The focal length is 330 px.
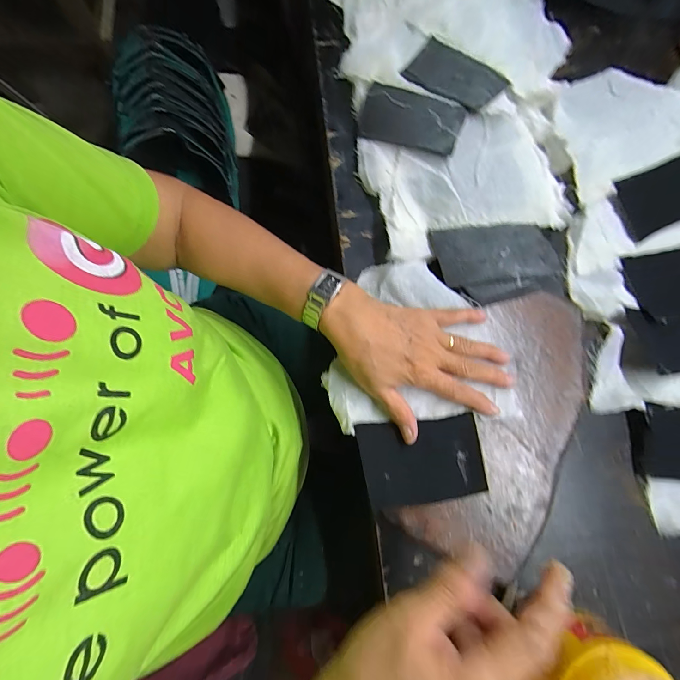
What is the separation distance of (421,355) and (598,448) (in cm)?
20.4

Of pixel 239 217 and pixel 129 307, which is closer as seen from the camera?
pixel 129 307

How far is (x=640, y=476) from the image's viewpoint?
1.046 ft

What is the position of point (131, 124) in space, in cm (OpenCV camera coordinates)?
(-32.6, -33.8, 51.5)

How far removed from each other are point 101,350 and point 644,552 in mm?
477

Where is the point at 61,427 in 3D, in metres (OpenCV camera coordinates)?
(-0.138, 0.043, 0.163)

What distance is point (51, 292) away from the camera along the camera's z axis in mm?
169

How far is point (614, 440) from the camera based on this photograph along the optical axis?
1.060ft

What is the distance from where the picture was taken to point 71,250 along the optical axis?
188 millimetres

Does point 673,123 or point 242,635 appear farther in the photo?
point 242,635

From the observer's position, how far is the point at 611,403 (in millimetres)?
324

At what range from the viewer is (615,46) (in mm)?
394

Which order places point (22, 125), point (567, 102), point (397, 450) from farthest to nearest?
point (567, 102) > point (397, 450) > point (22, 125)

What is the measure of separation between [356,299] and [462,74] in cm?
28.0

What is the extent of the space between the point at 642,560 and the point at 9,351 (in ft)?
1.65

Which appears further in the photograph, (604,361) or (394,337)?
(604,361)

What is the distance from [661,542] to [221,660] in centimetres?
52.8

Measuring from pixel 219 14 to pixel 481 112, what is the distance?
2.587 ft

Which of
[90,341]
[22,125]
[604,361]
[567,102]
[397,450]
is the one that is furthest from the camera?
[567,102]

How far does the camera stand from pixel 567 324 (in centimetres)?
32.8

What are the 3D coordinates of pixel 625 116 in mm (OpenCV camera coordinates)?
(316, -248, 364)

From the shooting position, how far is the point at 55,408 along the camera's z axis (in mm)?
161

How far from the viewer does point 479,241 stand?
1.083ft
